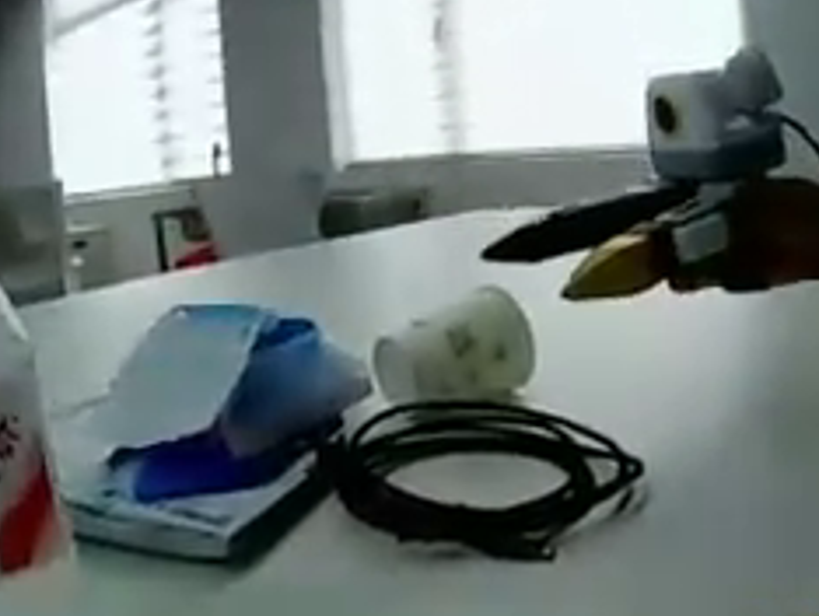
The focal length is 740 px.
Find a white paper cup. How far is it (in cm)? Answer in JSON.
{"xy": [467, 351], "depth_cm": 44.4}
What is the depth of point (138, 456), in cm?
37.5
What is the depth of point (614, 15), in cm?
245.4
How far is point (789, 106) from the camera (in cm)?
212.8
